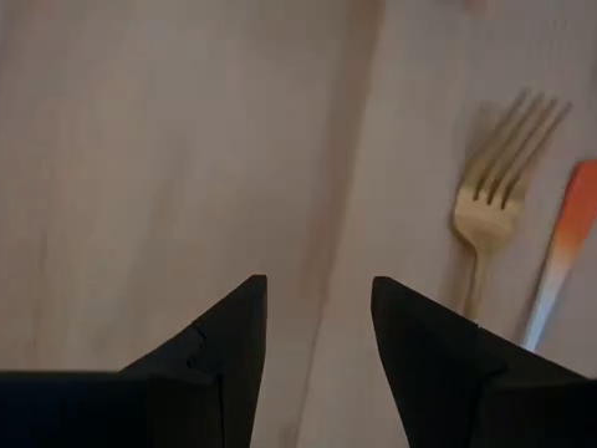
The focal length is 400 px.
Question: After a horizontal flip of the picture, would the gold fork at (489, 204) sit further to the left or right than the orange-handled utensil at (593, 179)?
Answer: Right.

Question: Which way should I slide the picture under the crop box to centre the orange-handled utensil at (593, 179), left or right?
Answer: Left.

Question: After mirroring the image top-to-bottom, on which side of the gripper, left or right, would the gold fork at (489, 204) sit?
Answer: Right.

